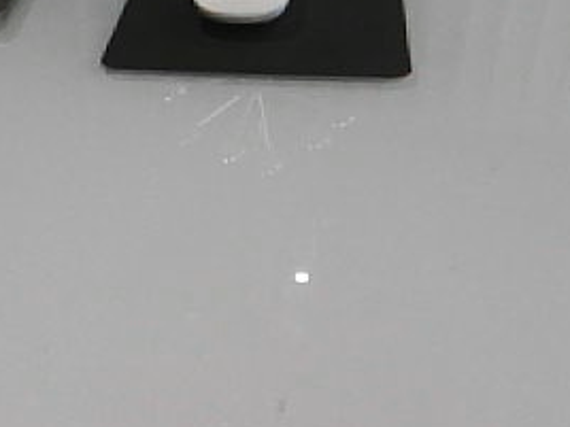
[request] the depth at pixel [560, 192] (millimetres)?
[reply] Seen from the camera, pixel [560, 192] lies at a depth of 465 mm.
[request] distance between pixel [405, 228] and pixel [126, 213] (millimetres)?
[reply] The vector from pixel [405, 228] to pixel [126, 213] has a length of 116 mm.
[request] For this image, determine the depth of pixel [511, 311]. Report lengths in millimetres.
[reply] From the look of it, pixel [511, 311] is 391 mm from the camera.
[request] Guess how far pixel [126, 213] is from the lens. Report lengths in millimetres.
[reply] Seen from the camera, pixel [126, 213] lies at a depth of 438 mm.
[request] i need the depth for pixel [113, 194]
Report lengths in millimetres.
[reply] The distance from the camera to pixel [113, 194] is 451 mm.
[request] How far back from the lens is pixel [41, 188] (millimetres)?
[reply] The distance between the lens and pixel [41, 188] is 452 mm.
